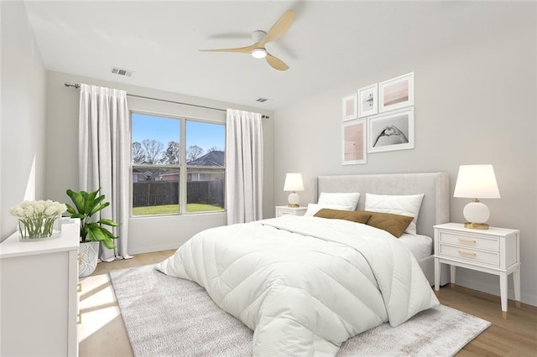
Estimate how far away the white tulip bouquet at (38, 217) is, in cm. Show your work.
Edges: (10, 211), (66, 211)
Actual span ≈ 34.5 cm
Span in the image = 66 − 10 = 56 px
Focal length ≈ 280 px
Distance from the camera = focal length × actual span / span in the image = 280 × 34.5 / 56 = 172.5 cm
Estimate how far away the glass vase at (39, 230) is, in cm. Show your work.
Edges: (17, 230), (61, 226)
Actual span ≈ 27.0 cm
Span in the image = √((61 − 17)² + (230 − 226)²) = 44 px
Distance from the camera = focal length × actual span / span in the image = 280 × 27.0 / 44 = 171.8 cm
